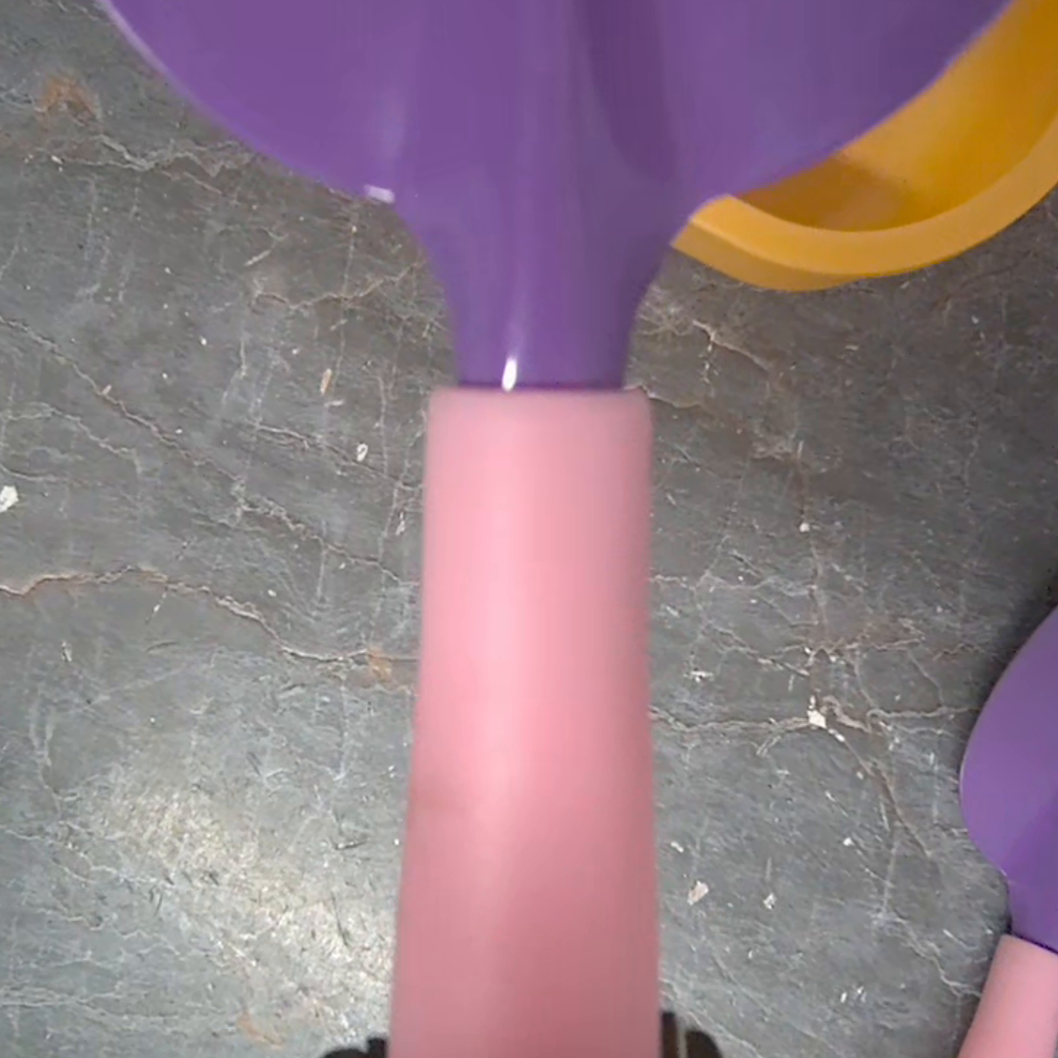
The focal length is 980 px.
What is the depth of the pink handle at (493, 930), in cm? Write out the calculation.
True size ≈ 2.1 cm
Edge pixels: (397, 929), (657, 932)
Size in the image = √((657 - 397)² + (932 - 929)²) = 260 px
Depth = focal length × true size / size in the image = 980 × 2.1 / 260 = 7.9 cm
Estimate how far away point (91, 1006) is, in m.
0.284
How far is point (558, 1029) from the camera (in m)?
0.074
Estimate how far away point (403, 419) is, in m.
0.278
